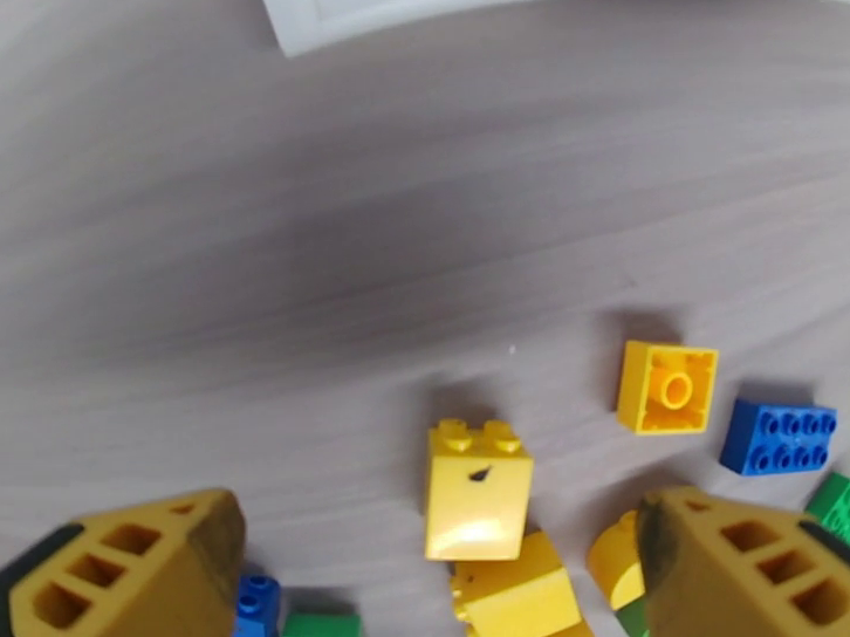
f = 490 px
For someone standing behind the camera and facing the same way, is the green brick at <312, 634> to their left or right of the yellow brick at <480, 471>?
left
If you stood behind the lens, would the green brick at <312, 634> be on your right compared to the yellow brick at <480, 471>?
no
Which way should the camera pan to push the blue lego at <773, 439> further from the centre of the view, left or right?
left
Say someone nudges the blue lego at <773, 439> straight toward the middle of the picture. Would it slide right or left?
left
